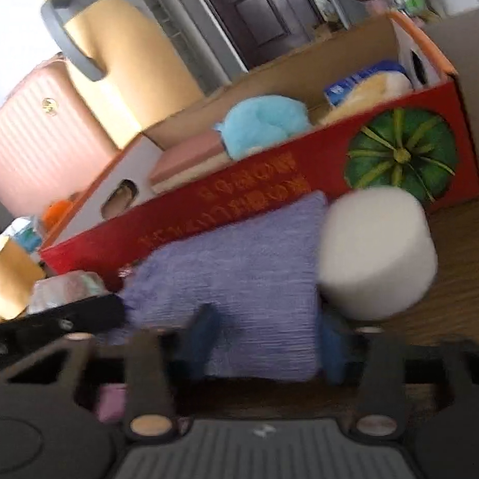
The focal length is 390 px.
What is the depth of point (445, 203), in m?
0.190
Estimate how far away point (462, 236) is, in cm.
17.2
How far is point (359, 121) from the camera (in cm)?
16.9
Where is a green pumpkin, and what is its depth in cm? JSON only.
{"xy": [402, 154], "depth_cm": 17.5}
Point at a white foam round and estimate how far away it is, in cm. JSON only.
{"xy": [374, 258], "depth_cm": 15.1}
